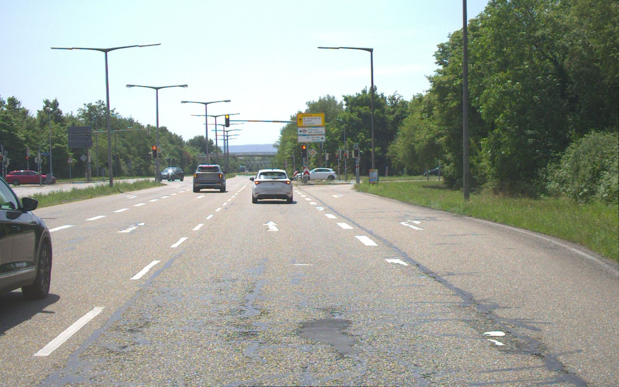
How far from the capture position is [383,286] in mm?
13676

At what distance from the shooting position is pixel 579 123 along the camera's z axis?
154 feet

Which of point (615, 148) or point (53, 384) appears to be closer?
point (53, 384)

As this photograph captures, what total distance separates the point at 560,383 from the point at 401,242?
13780 millimetres

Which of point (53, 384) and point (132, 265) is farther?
point (132, 265)

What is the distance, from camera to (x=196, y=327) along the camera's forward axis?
33.6 feet

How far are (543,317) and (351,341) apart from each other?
2425 mm

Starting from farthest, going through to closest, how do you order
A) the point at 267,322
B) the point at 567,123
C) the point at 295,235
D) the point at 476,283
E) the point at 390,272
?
the point at 567,123
the point at 295,235
the point at 390,272
the point at 476,283
the point at 267,322

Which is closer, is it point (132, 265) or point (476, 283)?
point (476, 283)

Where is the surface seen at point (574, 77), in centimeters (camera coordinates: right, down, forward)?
(1219, -509, 5044)

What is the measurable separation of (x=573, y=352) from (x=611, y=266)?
24.3 feet

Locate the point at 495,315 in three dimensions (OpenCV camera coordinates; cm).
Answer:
(190, 127, 1121)

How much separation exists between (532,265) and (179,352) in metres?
8.58

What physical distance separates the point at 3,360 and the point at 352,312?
3.96 metres

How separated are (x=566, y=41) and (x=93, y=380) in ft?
145

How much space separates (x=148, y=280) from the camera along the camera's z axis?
14.3m

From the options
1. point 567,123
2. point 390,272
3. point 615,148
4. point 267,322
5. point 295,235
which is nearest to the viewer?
point 267,322

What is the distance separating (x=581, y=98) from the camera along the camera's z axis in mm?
50389

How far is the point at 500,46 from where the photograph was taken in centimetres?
5021

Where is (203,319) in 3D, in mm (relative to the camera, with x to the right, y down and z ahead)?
(-1012, 1259, 10786)

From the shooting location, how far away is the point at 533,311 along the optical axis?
11.3 m

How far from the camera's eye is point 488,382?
771 cm

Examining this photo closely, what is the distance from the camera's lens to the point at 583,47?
45.9 meters
